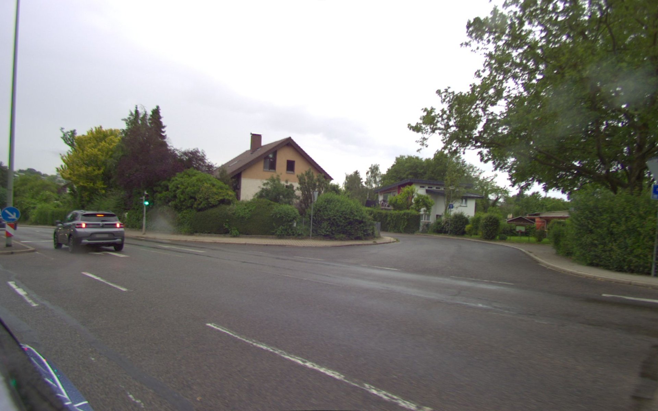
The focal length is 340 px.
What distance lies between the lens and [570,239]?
50.4 ft

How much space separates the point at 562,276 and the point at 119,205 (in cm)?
3451

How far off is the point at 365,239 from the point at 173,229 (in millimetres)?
13585

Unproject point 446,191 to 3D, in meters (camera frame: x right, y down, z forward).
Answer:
(13.45, -1.34, 37.65)

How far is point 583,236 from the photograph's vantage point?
1303 cm

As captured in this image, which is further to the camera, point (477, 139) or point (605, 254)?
point (477, 139)

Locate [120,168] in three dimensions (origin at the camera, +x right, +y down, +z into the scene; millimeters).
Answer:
(-17825, -3088, 30018)

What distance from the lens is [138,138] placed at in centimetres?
2892

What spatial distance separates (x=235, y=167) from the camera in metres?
36.4

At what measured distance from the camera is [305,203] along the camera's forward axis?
24844mm

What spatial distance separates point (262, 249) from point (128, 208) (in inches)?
898

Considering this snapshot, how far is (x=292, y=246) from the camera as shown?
18.7 metres

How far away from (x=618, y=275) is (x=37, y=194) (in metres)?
85.6

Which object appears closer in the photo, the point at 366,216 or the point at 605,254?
the point at 605,254

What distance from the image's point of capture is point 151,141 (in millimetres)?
29877

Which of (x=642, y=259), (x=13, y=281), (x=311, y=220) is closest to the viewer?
(x=13, y=281)

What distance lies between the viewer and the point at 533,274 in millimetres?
9658

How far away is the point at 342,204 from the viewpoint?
73.4 feet

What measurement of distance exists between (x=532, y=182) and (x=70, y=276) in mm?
33207

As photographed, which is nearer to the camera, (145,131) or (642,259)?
(642,259)

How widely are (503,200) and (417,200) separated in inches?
1690

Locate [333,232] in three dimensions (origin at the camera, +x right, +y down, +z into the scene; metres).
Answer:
(0.62, 1.71, 21.44)

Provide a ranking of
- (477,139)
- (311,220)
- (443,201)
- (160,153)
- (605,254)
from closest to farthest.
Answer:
(605,254) → (477,139) → (311,220) → (160,153) → (443,201)
